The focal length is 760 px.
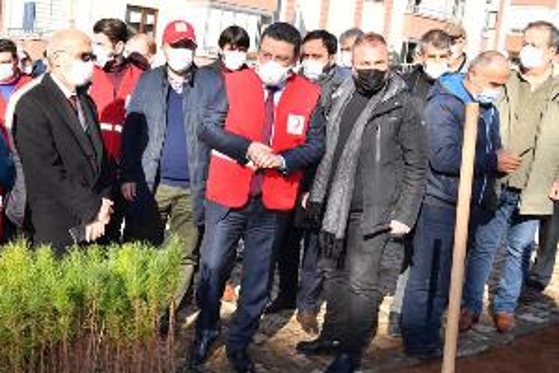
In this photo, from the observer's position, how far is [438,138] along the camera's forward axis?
521 centimetres

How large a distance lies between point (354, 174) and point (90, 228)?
5.84 ft

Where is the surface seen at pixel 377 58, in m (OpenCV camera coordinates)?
(0.61, -0.81, 5.03)

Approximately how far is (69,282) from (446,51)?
3331 millimetres

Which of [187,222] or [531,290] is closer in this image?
[187,222]

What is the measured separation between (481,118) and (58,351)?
3252mm

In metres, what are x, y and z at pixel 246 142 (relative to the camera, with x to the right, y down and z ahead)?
(-0.21, -0.27, 4.81)

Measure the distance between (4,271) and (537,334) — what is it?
14.3ft

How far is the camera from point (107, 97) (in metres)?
6.32

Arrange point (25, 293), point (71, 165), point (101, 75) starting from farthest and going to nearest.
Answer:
point (101, 75)
point (71, 165)
point (25, 293)

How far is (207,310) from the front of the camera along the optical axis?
5022mm

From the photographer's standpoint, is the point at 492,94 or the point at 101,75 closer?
the point at 492,94

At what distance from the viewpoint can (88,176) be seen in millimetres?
4577

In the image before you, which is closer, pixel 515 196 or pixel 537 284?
pixel 515 196

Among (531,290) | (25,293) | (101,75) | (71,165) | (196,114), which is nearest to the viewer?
(25,293)

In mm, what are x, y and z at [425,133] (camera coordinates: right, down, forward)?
(955, -347, 5200)

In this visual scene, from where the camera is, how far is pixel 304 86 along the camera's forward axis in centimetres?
506

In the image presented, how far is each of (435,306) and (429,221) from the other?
66cm

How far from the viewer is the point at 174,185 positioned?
5.84m

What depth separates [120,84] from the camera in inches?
259

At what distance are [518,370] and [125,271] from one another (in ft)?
9.24

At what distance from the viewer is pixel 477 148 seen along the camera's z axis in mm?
5356

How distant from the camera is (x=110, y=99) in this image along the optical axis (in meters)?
6.34
